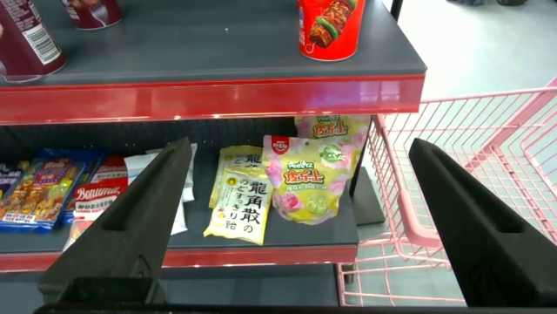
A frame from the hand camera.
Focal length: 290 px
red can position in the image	x=331, y=26
